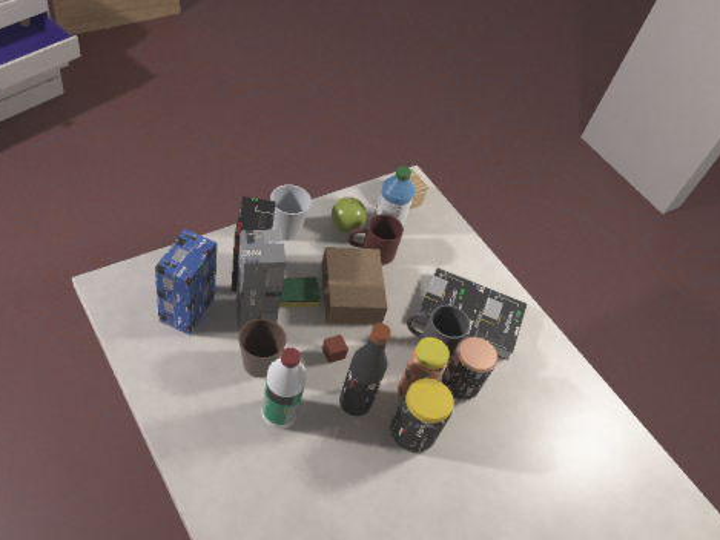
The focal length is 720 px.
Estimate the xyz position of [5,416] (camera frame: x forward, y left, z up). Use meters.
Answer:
(1.851, 0.952, -0.393)

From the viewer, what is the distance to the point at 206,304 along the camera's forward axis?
1.344 meters

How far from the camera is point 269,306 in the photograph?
1.295 metres

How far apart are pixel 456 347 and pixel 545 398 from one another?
20.4 cm

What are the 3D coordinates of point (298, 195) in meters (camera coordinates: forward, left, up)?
(1.490, 0.128, 0.155)

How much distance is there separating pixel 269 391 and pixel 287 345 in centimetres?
19.4

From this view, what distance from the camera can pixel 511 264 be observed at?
253.3 centimetres

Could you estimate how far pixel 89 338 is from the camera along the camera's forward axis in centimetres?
204.6

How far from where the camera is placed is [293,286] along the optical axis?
4.609ft

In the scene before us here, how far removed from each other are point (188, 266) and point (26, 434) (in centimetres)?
96.2

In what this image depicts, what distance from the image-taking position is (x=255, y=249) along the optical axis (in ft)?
3.966

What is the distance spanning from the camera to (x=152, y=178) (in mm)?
2484

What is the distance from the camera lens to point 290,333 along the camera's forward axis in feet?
4.471

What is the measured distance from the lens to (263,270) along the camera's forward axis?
3.972 feet

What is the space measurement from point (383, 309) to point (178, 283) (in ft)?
1.290

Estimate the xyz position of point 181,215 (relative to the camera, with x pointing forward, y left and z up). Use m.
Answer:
(2.403, 0.604, 0.186)

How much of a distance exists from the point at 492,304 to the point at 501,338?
0.265 ft

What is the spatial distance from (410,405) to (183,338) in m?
0.445
